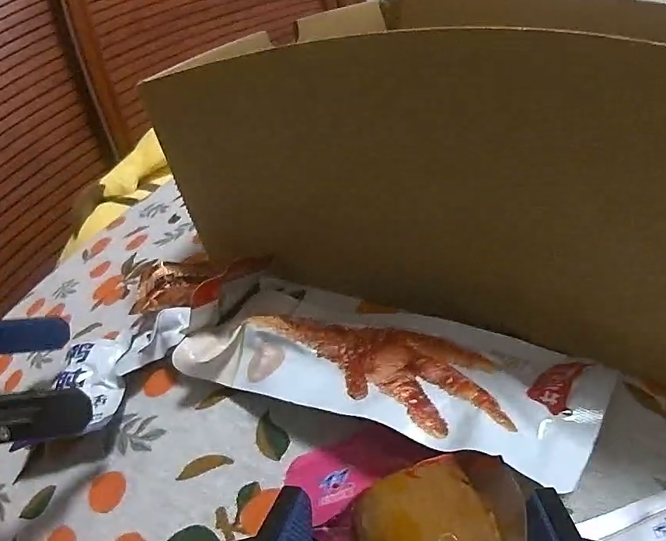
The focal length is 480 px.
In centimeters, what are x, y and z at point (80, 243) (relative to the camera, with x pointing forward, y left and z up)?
(57.3, 33.5, 5.1)

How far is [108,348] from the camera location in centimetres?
23.3

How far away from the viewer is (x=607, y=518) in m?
0.111

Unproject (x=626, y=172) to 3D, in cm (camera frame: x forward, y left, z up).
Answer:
(11.3, -7.9, 3.1)

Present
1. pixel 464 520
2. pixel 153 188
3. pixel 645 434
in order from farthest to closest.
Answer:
1. pixel 153 188
2. pixel 645 434
3. pixel 464 520

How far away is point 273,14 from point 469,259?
1.104m

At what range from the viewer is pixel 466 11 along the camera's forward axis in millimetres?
329

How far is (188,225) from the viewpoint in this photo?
36.5 cm

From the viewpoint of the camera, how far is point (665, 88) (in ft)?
0.303

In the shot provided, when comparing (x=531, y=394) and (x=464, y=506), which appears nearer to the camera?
(x=464, y=506)

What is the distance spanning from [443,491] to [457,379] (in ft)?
0.154

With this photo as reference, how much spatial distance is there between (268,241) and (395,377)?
0.383 ft

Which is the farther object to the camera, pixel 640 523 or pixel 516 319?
pixel 516 319

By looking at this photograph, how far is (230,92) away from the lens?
19.1cm

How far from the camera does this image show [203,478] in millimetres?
167

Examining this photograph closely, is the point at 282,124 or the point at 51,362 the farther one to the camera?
the point at 51,362

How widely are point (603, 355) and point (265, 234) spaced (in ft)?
0.551

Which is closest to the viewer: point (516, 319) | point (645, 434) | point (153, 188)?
point (645, 434)

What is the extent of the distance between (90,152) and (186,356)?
2.626 ft

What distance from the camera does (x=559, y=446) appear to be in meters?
0.120

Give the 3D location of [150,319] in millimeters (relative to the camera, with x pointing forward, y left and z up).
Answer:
(253, 102, -23)

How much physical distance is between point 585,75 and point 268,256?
181 mm

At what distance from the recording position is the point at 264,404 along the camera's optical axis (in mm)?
189
